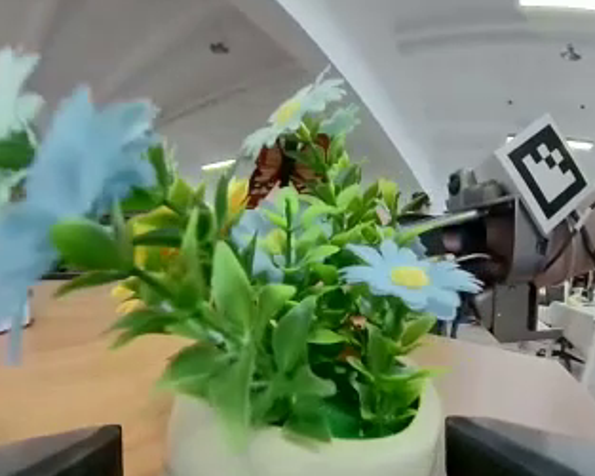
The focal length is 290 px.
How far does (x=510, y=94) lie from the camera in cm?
310.9

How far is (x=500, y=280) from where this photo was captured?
6.79 inches

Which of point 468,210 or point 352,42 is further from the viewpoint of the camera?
point 352,42

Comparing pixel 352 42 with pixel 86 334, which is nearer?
pixel 86 334

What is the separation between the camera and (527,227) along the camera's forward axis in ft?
0.52

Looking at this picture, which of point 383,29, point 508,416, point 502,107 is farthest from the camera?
point 502,107

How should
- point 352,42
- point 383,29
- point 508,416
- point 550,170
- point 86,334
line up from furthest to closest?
point 383,29 → point 352,42 → point 86,334 → point 508,416 → point 550,170

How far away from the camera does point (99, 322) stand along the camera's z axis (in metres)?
0.34

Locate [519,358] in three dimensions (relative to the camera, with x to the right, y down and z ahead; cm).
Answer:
(38.0, 19.1, 38.6)

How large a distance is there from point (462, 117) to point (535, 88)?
3.725 ft

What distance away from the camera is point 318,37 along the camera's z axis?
1590 millimetres

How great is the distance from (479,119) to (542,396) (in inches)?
185.05

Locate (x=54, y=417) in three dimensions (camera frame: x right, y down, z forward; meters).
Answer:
(-0.160, 0.111, 0.129)

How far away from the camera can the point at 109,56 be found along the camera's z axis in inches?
129.61

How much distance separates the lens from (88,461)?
5.7 cm

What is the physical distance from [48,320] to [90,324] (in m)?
0.06

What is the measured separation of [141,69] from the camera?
362.6cm

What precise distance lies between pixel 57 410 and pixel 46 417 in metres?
0.01

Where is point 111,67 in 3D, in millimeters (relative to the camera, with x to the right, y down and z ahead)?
(-2641, -2555, 3525)

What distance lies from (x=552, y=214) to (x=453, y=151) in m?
5.42

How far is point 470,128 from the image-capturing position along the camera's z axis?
4076 mm

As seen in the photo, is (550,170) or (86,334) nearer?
(550,170)

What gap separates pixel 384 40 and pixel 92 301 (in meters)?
3.32
